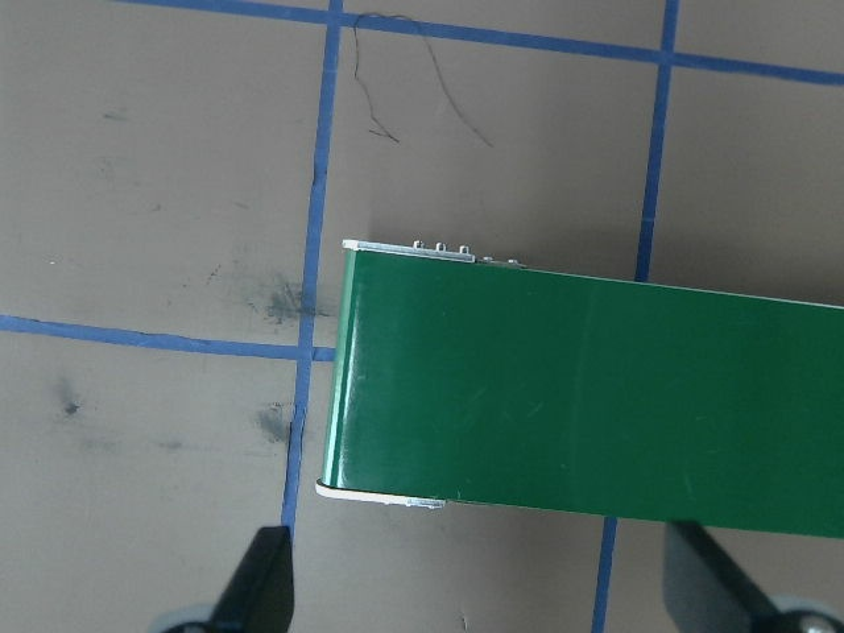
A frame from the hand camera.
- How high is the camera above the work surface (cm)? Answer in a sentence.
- The camera is 44.8 cm above the work surface.
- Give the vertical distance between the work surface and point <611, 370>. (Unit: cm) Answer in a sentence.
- Measured up from the work surface, point <611, 370> is at 6.9 cm.
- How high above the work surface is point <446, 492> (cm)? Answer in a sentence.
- Point <446, 492> is 7.2 cm above the work surface.
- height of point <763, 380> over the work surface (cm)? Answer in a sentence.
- Point <763, 380> is 6.8 cm above the work surface.
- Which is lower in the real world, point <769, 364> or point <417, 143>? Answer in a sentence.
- The one that's lower is point <417, 143>.
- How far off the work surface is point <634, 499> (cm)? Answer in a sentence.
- Measured up from the work surface, point <634, 499> is at 7.3 cm.
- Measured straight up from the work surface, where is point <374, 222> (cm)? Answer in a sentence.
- Measured up from the work surface, point <374, 222> is at 0.0 cm.
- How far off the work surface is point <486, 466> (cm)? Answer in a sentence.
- Measured up from the work surface, point <486, 466> is at 7.1 cm.
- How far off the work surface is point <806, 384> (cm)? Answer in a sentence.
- Measured up from the work surface, point <806, 384> is at 6.8 cm.
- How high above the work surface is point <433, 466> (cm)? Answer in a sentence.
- Measured up from the work surface, point <433, 466> is at 7.2 cm.
